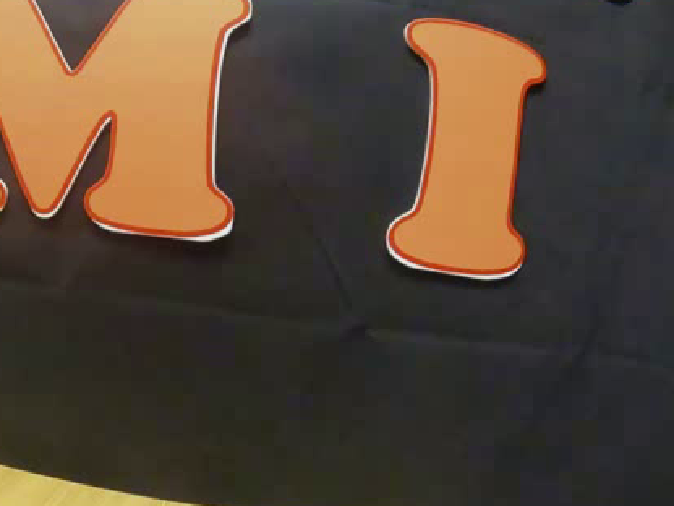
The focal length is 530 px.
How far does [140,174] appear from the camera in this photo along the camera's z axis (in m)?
0.474

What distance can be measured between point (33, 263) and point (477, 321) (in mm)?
481

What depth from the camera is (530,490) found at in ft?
2.006

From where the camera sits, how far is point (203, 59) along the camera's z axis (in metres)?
0.471

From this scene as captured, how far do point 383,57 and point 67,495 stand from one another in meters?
0.683

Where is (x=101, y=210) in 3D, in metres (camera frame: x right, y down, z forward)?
(-0.227, -0.052, 0.474)

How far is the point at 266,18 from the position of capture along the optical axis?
47.9 centimetres

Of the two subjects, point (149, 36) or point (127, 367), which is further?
point (127, 367)

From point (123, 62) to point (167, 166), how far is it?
0.431 feet

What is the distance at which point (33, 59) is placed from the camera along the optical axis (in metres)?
0.445

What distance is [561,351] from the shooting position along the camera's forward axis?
0.576 meters

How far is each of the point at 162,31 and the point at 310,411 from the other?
0.476 meters

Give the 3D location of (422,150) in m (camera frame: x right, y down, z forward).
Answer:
(0.091, -0.115, 0.515)

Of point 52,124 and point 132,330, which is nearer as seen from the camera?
point 52,124

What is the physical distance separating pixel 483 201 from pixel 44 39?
489 millimetres

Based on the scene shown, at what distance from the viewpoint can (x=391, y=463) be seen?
579 mm

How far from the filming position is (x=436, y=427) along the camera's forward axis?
574mm

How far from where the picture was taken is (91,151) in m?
0.464

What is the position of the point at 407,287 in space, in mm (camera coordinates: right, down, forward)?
(74, 38, 534)

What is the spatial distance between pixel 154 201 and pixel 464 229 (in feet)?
1.026

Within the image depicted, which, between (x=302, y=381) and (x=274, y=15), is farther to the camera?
(x=302, y=381)
